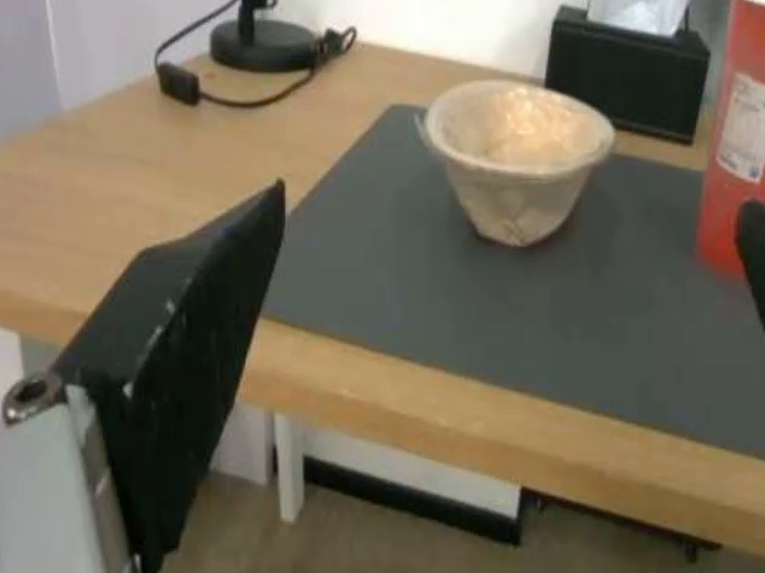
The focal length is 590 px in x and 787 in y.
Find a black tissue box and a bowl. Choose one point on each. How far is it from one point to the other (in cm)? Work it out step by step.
Black tissue box: pixel (640, 77), depth ≈ 74.8 cm
Bowl: pixel (519, 147), depth ≈ 56.5 cm
Difference across the image ≈ 19.1 cm
Depth difference = 74.8 − 56.5 = 18.3 cm
Total distance = √(difference across the image² + depth difference²) = √(19.1² + 18.3²) = 26.5 cm
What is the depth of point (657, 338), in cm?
40.2
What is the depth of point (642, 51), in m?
0.739
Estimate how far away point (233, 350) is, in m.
0.108
